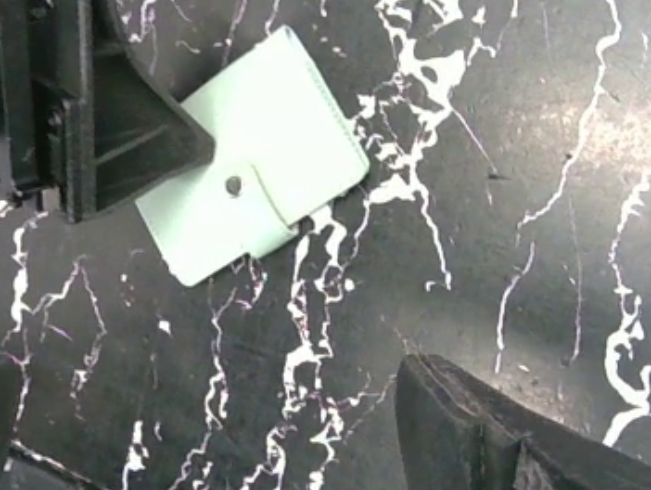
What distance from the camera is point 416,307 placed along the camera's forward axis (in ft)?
1.029

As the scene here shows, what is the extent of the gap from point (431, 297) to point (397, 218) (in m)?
0.036

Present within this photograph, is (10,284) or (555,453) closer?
(555,453)

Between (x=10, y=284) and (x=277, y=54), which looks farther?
(x=10, y=284)

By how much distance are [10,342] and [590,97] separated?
0.316 meters

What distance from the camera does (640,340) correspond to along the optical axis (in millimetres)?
284

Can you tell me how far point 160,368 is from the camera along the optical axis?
0.358m

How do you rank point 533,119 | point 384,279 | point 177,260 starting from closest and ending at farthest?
point 533,119 < point 384,279 < point 177,260

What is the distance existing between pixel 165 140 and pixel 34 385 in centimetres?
17.5

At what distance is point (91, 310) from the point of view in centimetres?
37.2

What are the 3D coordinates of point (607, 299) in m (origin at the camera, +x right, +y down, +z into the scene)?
(0.106, 0.021, 0.288)

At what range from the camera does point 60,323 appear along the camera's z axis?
1.247ft

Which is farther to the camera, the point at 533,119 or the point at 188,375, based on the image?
the point at 188,375

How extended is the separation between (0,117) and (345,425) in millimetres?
192

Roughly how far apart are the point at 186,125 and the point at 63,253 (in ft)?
0.397

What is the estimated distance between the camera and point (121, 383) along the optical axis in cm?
36.7

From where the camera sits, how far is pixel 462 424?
112 millimetres

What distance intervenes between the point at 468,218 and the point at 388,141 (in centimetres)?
4.7

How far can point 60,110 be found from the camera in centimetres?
24.7

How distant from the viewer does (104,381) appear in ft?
1.213

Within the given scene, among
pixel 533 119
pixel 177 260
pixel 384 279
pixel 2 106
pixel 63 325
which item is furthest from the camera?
pixel 63 325

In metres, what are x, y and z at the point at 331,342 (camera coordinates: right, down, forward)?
(0.002, 0.044, 0.327)

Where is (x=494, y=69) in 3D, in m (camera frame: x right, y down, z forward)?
(0.066, -0.069, 0.303)
